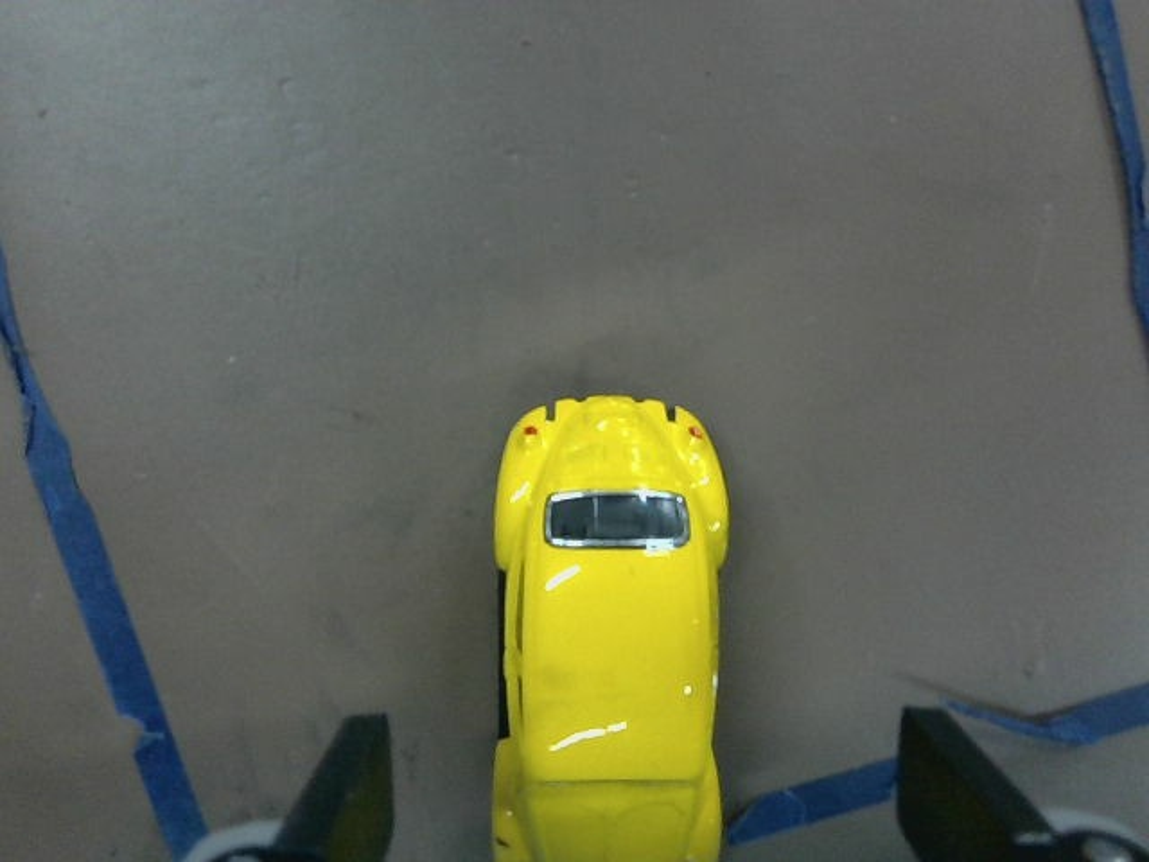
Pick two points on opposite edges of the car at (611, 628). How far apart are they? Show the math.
Physical size ≈ 4.0 cm
Edges: (501, 628), (716, 629)
Size in the image = √((716 − 501)² + (629 − 628)²) = 215 px
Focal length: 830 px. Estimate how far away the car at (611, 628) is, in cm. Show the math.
Depth = focal length × physical size / size in the image = 830 × 4.0 / 215 = 15.4 cm
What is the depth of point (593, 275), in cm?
17.9
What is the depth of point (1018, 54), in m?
0.176
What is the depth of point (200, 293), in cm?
17.8
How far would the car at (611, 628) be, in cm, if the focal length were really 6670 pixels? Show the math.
Depth = focal length × physical size / size in the image = 6670 × 4.0 / 215 = 124.1 cm
